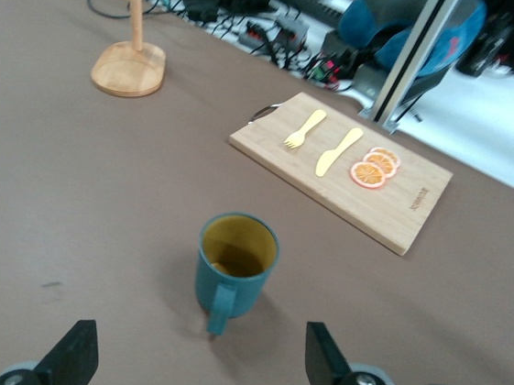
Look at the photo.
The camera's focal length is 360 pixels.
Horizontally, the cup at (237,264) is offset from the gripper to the right.
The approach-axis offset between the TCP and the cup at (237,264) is 0.272m.
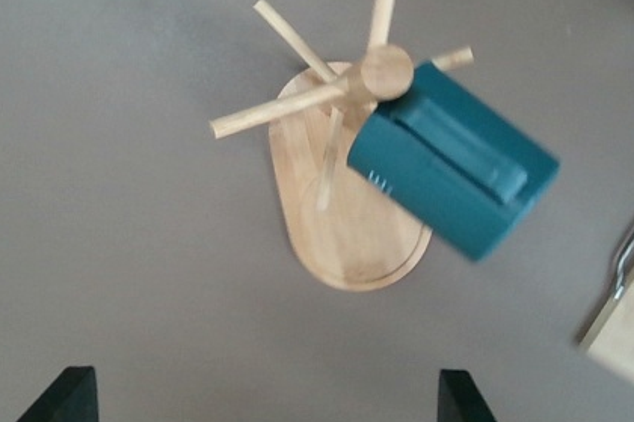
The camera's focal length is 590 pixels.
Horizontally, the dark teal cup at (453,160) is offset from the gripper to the right.
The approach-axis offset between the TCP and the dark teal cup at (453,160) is 0.141m.
